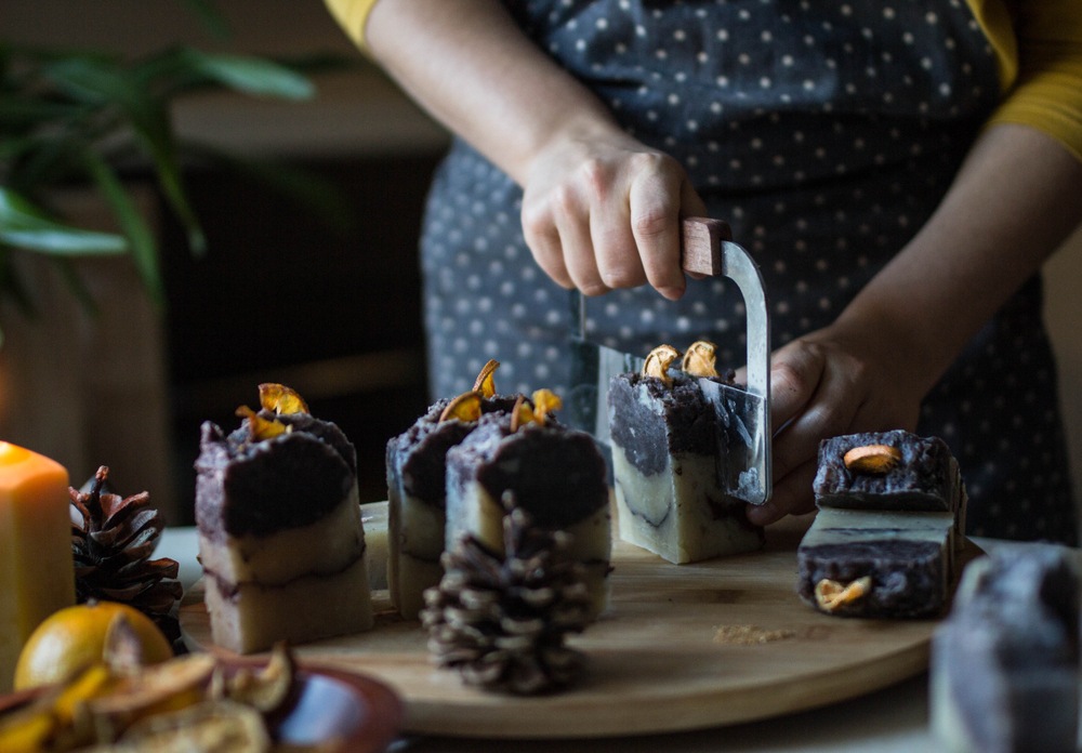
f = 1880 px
depth from camera for the spot at (838, 274)
[A] 2251 mm
[B] 1048 mm
Answer:
[B] 1048 mm
depth from camera for the soap cutter
[A] 1394 mm
[B] 826 mm
Answer:
[B] 826 mm
depth from camera for the sliced soap block at (280, 533)
[A] 1369 mm
[B] 723 mm
Answer:
[B] 723 mm
depth from camera for the pine cone at (510, 610)
[A] 147 mm
[B] 241 mm
[C] 651 mm
[D] 396 mm
Answer:
[C] 651 mm
depth from camera for the orange fruit
[A] 360 mm
[B] 653 mm
Answer:
[B] 653 mm
depth from camera for the dried fruit slice at (152, 692)
[A] 339 mm
[B] 1049 mm
[C] 596 mm
Answer:
[C] 596 mm
